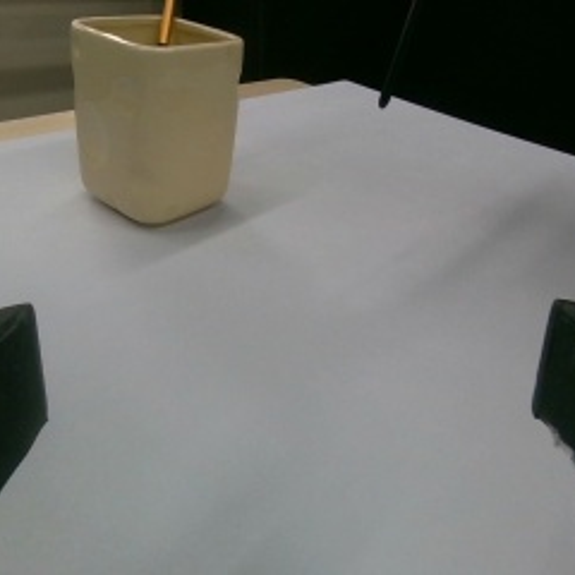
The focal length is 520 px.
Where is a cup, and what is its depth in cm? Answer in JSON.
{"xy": [154, 89], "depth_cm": 27.6}
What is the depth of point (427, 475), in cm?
20.3
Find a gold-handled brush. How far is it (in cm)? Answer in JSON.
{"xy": [168, 29], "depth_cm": 33.4}
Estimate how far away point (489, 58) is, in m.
0.957
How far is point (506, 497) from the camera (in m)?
0.199
